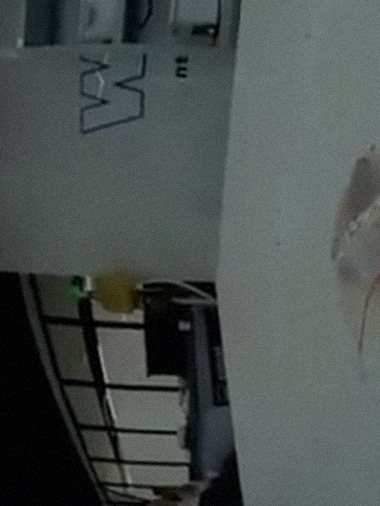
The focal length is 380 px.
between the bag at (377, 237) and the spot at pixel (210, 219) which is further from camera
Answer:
spot at pixel (210, 219)
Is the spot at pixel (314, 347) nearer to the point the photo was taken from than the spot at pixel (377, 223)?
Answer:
No
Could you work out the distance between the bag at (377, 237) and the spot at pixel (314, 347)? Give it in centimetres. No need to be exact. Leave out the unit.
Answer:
15
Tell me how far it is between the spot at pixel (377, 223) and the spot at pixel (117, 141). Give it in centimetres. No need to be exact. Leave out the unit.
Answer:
256
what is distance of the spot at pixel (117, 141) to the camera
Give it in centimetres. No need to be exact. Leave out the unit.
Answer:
255
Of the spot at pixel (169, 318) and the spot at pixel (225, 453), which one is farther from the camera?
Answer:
spot at pixel (169, 318)
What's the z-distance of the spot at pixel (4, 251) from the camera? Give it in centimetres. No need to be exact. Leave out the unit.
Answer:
286
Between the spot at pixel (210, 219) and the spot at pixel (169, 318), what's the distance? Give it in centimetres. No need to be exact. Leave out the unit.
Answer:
78
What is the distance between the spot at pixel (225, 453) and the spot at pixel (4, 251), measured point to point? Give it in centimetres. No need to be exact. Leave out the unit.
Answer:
226
